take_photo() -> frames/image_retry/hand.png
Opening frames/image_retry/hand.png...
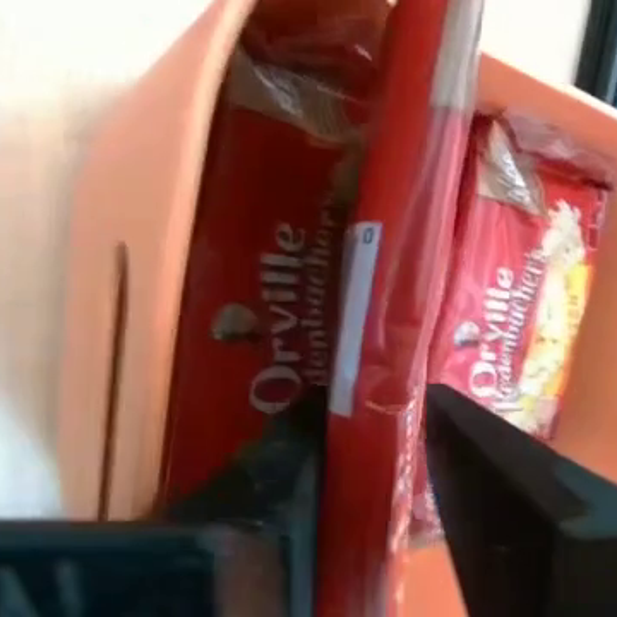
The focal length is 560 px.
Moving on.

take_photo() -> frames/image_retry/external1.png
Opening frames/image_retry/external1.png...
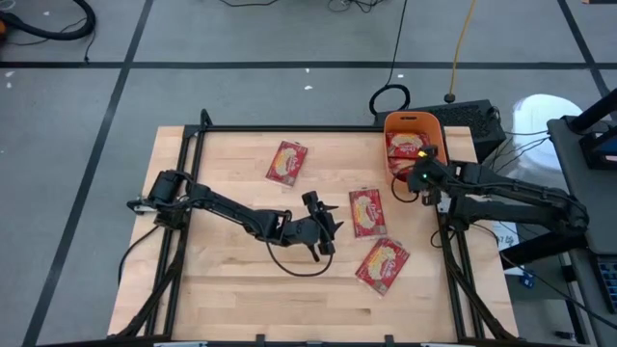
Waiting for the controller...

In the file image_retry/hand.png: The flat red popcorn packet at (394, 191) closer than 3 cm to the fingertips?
No.
